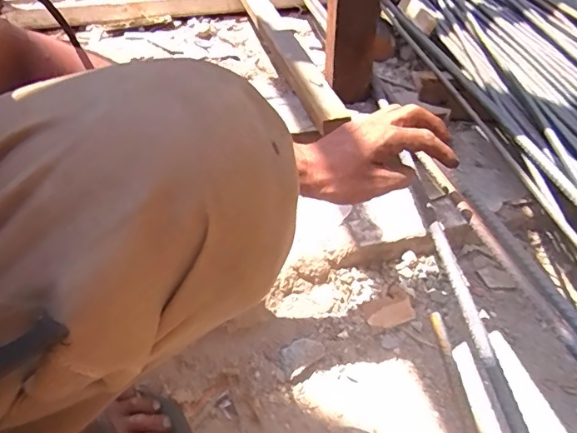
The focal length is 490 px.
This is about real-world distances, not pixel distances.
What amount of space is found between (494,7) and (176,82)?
905 millimetres

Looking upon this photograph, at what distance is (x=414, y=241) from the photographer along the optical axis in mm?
610

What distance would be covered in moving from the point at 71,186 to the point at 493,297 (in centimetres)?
54.3

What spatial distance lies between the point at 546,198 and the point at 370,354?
270 mm

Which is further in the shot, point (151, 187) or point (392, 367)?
point (392, 367)

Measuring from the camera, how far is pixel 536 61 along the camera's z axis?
30.21 inches

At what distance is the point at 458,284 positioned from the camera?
41.8cm

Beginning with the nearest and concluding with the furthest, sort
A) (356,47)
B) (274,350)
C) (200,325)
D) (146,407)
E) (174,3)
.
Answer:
(200,325), (146,407), (274,350), (356,47), (174,3)

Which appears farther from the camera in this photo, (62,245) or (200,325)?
(200,325)

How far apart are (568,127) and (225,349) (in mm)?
533

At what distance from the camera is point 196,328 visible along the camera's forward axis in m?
0.239

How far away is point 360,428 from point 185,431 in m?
0.178

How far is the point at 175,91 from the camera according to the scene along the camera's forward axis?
193 millimetres

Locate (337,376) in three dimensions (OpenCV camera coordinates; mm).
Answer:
(55, 179, 541)

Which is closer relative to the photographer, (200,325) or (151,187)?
(151,187)

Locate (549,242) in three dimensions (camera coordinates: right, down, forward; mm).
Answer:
(361, 36, 647)

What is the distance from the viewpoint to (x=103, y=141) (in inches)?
7.31

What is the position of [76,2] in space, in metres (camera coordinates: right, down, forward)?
(-0.444, -0.449, 1.059)

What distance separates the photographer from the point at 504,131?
2.043ft

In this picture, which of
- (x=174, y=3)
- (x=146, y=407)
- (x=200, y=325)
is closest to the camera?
(x=200, y=325)

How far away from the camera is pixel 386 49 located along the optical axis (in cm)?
99.4

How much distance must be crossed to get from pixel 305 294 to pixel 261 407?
0.136m

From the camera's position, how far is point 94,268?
17.9 cm
